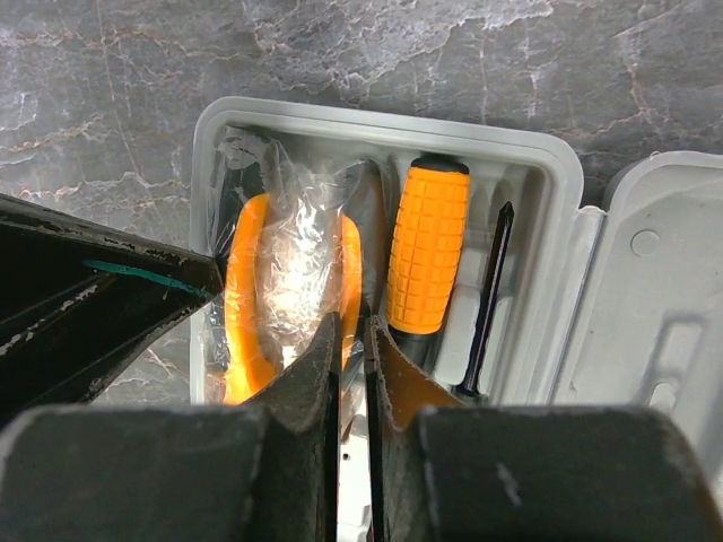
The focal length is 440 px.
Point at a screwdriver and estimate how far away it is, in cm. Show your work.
Location: (433, 208)
Endpoints: (391, 255), (457, 265)
Span in the image = √((457 - 391)² + (265 - 255)²) = 67 px
True span ≈ 2.1 cm
Depth = focal length × true span / span in the image = 440 × 2.1 / 67 = 13.8 cm
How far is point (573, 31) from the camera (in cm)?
13.4
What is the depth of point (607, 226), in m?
0.13
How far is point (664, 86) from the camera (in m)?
0.13
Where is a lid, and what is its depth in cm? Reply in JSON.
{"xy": [646, 338], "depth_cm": 15.2}
